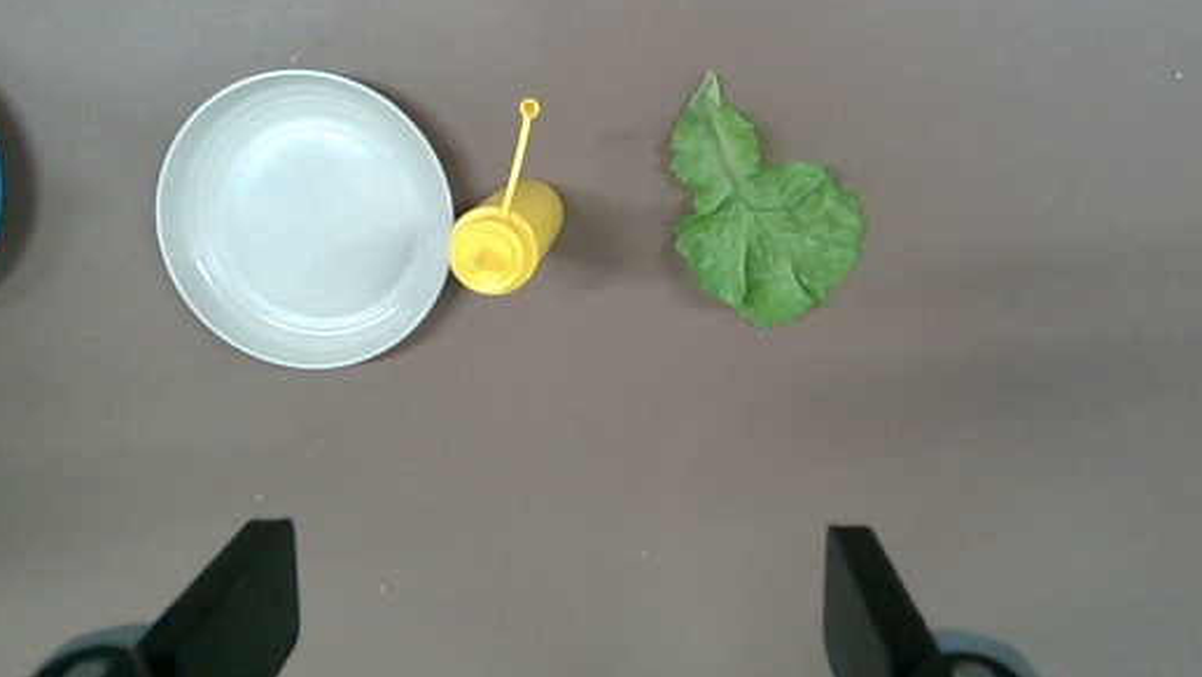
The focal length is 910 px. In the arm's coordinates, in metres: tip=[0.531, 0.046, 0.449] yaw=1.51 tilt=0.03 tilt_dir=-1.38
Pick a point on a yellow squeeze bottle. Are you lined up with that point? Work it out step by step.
Yellow squeeze bottle: at (500, 239)
Spot straight below the gripper: (628, 223)
Offset right in the image ≈ -0.061 m
Offset up in the image ≈ 0.013 m
Image right, in the arm's axes = (cos(yaw), sin(yaw)) = (cos(1.51), sin(1.51)) = (0.061, 0.998)
Image up, in the arm's axes = (-sin(yaw), cos(yaw)) = (-0.998, 0.061)
Move = offset right * image right + offset up * image up = -0.061 * (0.061, 0.998) + 0.013 * (-0.998, 0.061) = (-0.017, -0.060) m
Target = tip + move = (0.531, 0.046) + (-0.017, -0.060) = (0.514, -0.014) m
Distance to move = sqrt((-0.017)^2 + (-0.060)^2) = 0.062 m
Lined up (within 0.02 m)? 0.062 >= 0.02, so no
